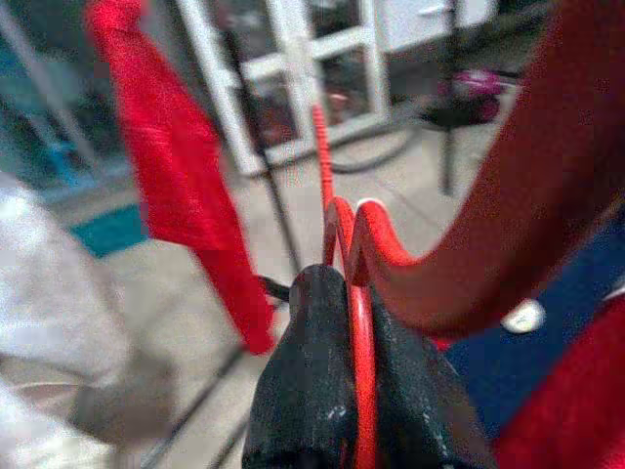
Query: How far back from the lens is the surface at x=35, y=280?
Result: It's roughly 52.3 centimeters from the lens.
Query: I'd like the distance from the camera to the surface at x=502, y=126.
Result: I'd say 5.2 centimeters.
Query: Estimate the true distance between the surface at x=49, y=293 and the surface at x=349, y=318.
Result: They're about 59.2 centimeters apart.
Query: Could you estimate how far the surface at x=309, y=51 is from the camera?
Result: The surface at x=309, y=51 sits about 136.4 centimeters away.
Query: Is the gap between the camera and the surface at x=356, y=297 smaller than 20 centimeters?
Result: Yes.
